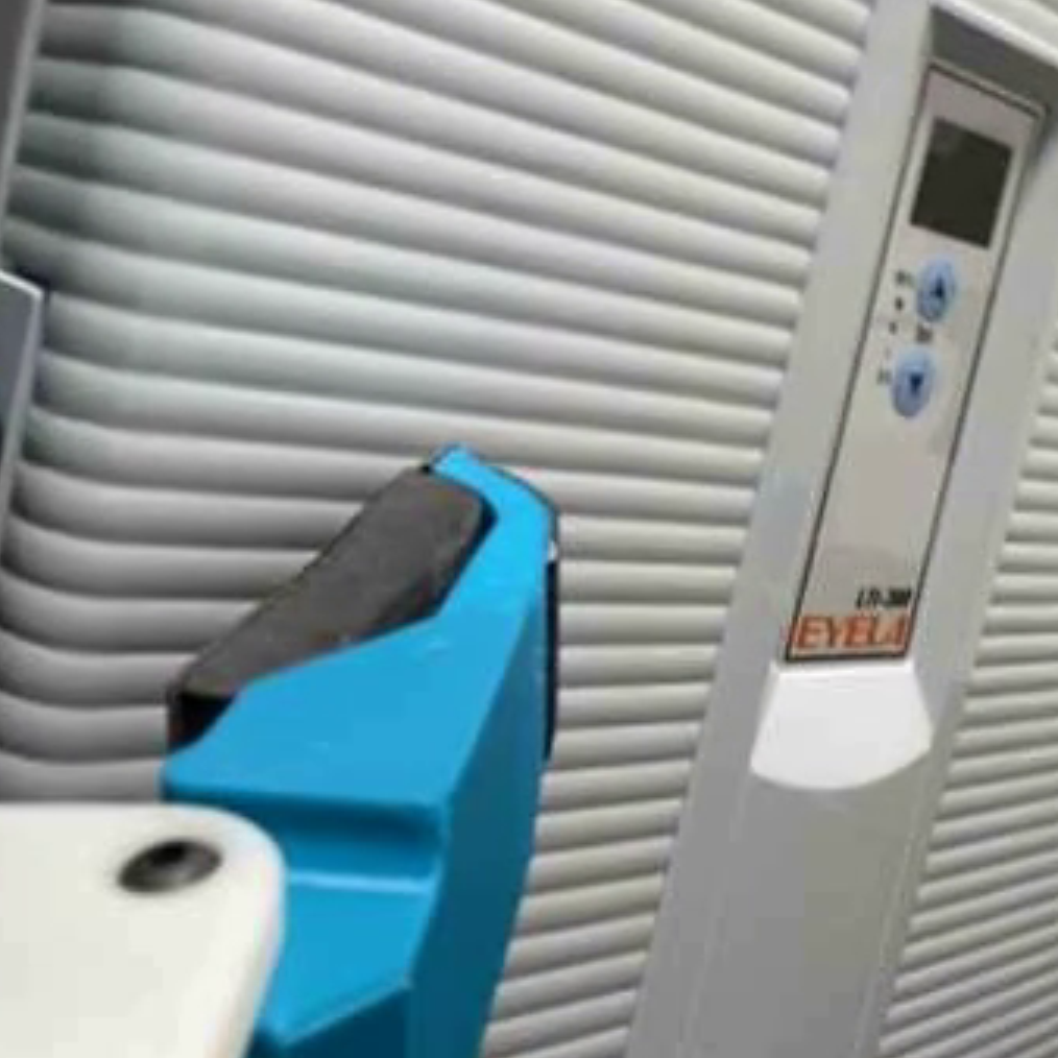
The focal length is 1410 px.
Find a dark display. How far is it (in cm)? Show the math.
Location: (962, 179)
Opposite edges: (950, 231), (975, 135)
Span in pixels = sqrt((975 - 950)^2 + (231 - 135)^2) = 99 px
Actual span ≈ 1.9 cm
Distance from the camera = focal length * actual span / span in pixels = 1410 * 1.9 / 99 = 27.1 cm
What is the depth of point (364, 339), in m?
0.195
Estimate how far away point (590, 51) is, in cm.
20.8
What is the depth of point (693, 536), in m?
0.243
